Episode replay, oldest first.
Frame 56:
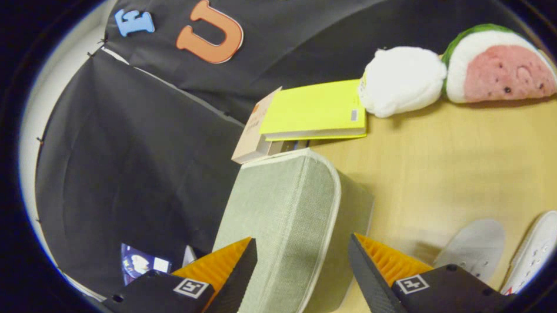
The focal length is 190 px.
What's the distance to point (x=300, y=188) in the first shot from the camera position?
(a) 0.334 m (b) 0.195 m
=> b
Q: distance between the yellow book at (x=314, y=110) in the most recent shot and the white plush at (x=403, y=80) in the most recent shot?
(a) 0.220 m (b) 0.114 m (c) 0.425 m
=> a
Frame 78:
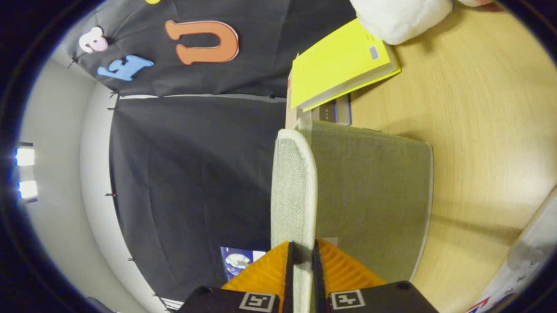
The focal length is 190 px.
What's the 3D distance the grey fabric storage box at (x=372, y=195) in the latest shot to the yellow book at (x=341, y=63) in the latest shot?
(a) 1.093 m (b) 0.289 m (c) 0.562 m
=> b
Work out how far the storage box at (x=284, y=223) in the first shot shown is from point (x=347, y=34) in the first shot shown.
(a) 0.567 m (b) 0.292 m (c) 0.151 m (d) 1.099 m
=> a
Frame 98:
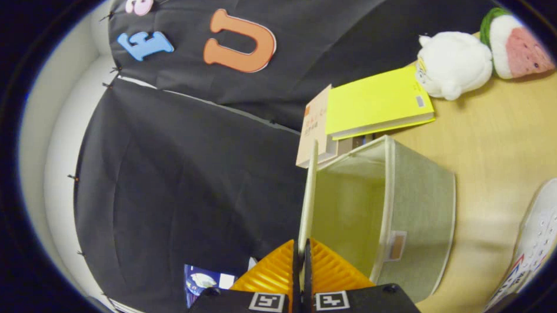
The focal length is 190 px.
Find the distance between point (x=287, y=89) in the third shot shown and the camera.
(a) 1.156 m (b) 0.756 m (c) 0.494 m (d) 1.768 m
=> b
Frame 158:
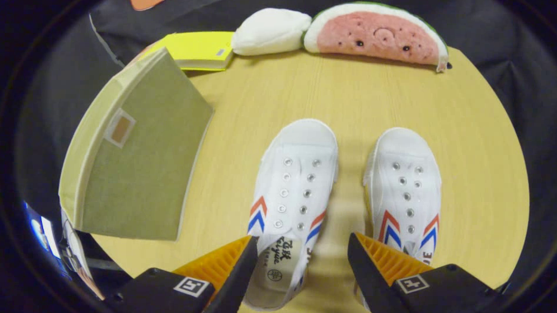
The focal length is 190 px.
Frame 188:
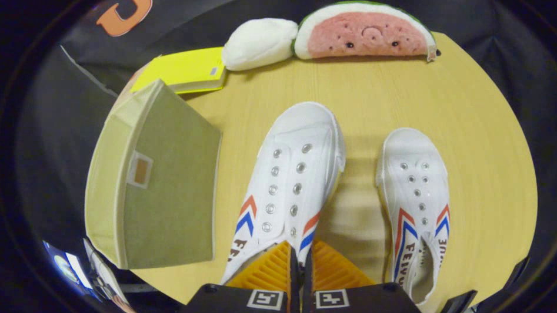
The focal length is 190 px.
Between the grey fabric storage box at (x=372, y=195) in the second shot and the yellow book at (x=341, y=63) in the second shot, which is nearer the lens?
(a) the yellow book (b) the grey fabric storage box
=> b
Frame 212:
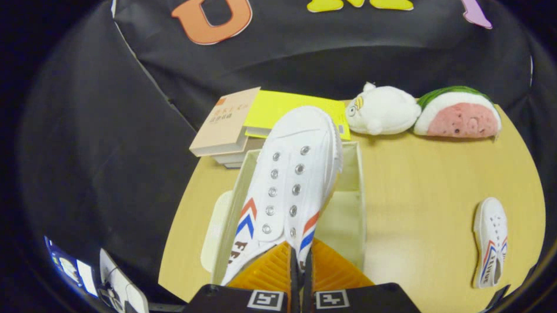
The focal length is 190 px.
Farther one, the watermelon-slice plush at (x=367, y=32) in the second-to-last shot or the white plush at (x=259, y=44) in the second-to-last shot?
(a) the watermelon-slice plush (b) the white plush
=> b
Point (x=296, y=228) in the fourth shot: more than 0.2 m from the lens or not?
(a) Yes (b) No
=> b
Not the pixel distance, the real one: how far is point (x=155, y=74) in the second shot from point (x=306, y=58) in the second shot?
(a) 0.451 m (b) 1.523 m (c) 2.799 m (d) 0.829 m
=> d
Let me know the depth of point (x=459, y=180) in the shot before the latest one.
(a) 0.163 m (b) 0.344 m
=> a
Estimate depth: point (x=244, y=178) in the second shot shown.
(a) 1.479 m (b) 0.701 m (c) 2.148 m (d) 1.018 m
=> d
